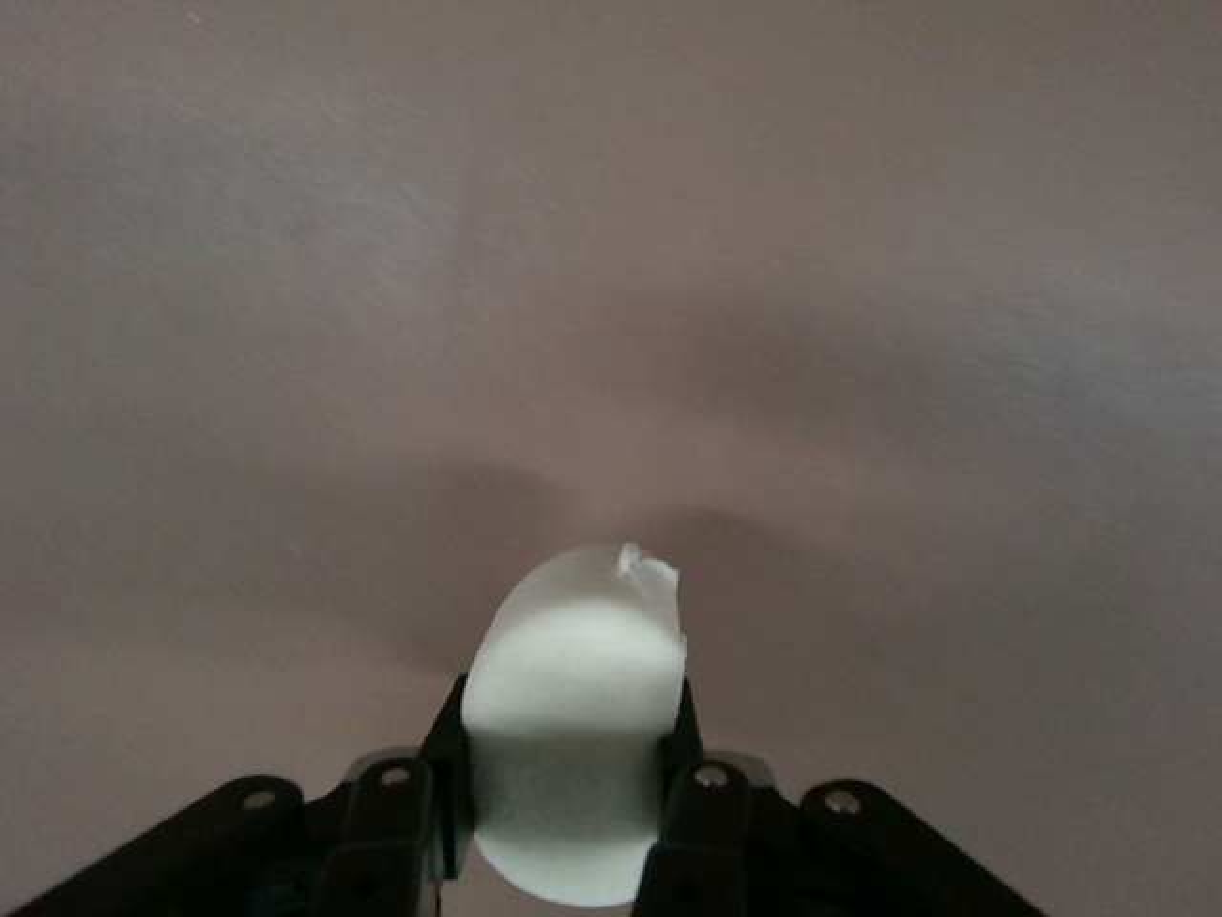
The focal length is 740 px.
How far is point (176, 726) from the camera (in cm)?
21.3
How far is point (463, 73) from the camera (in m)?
0.168
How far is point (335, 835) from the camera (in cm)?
10.8
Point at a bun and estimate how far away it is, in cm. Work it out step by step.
Location: (573, 738)
Opposite edges: (463, 700), (662, 737)
Size in the image = sqrt((662 - 463)^2 + (737 - 700)^2) = 202 px
Real size ≈ 3.6 cm
Distance from the camera = focal length * real size / size in the image = 740 * 3.6 / 202 = 13.2 cm
